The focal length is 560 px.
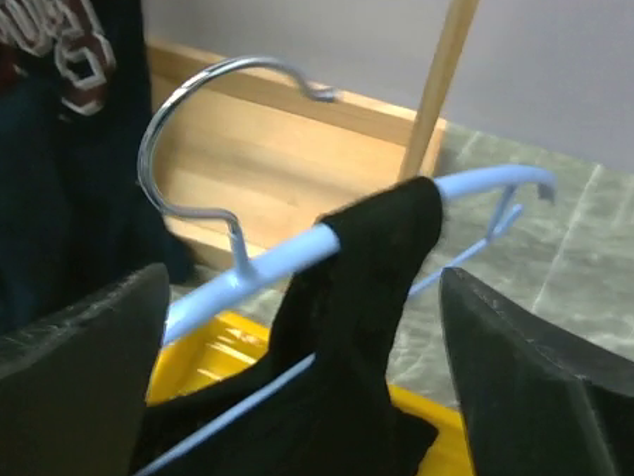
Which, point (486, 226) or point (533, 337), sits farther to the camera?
point (486, 226)

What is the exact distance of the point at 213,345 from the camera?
53.1cm

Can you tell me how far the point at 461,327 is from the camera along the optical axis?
12.7cm

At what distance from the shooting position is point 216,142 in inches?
25.46

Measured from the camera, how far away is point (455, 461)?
0.49 meters

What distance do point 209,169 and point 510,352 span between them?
565mm

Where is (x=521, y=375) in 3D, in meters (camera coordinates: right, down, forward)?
(0.033, 0.022, 0.088)

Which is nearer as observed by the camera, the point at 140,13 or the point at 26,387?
the point at 26,387

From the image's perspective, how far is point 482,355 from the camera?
11.0 cm

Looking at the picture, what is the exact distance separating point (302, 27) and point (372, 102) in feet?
0.40

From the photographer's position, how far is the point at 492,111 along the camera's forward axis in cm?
65.4

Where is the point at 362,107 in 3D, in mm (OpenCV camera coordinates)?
(53, -150, 632)

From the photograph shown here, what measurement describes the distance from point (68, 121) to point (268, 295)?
0.25m

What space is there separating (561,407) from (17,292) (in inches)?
17.28

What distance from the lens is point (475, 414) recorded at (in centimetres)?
11.6

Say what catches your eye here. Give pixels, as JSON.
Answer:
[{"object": "light-blue hanger", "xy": [268, 261]}]

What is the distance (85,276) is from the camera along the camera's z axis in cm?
52.7

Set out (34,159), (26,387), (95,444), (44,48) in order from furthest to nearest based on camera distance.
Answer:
1. (44,48)
2. (34,159)
3. (95,444)
4. (26,387)
